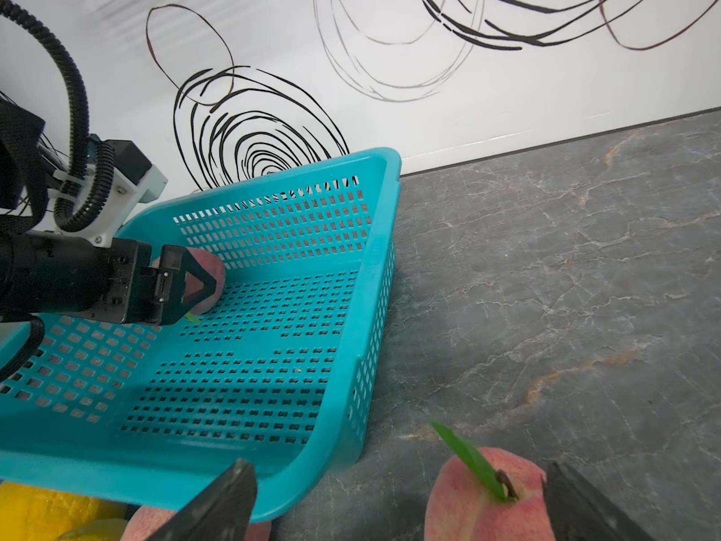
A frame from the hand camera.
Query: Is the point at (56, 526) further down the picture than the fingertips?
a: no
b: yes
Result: b: yes
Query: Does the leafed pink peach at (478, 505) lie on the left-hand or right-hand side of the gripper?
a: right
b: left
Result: a: right
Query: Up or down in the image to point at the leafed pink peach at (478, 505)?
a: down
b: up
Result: a: down
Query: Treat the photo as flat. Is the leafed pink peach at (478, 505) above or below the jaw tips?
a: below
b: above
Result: a: below
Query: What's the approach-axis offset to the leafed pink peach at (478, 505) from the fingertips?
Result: 12 mm
